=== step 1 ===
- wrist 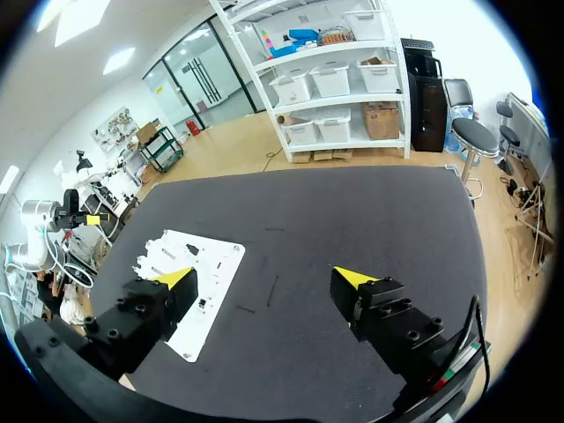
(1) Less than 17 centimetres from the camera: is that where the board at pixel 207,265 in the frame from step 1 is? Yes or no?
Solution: No
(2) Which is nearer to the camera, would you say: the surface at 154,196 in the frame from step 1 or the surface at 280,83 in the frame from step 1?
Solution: The surface at 154,196 in the frame from step 1
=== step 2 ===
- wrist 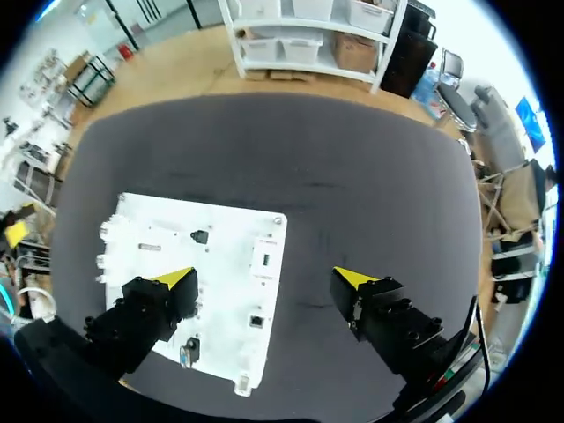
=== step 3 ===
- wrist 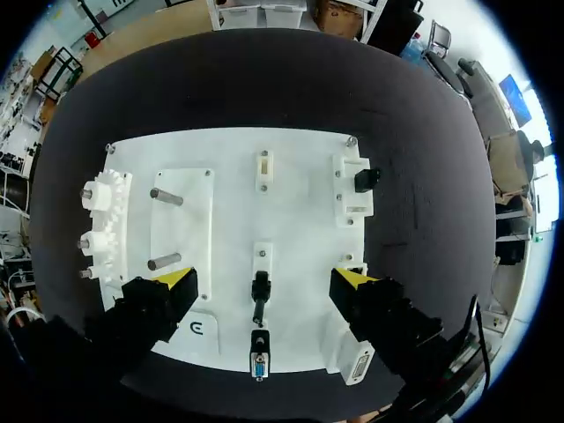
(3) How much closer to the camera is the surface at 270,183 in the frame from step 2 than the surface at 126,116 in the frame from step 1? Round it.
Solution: 234 centimetres
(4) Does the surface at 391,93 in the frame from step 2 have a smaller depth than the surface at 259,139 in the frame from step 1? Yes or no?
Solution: Yes
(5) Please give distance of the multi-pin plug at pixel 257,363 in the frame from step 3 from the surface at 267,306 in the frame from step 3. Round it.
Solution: About 6 centimetres
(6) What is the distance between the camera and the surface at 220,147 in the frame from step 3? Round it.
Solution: About 16 centimetres
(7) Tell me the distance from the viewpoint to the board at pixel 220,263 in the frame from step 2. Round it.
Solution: About 22 centimetres
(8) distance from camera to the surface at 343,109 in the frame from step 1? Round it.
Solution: About 126 centimetres
